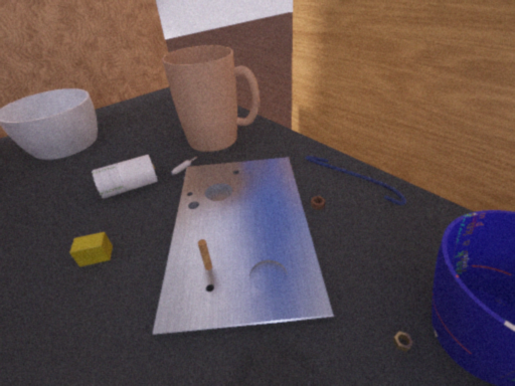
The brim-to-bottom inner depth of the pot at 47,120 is 6 centimetres.
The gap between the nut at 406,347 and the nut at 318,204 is 13 centimetres.
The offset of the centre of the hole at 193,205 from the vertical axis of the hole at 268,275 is 11 centimetres.
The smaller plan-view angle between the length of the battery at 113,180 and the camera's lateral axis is 26 deg.
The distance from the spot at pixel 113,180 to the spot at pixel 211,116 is 14 centimetres.
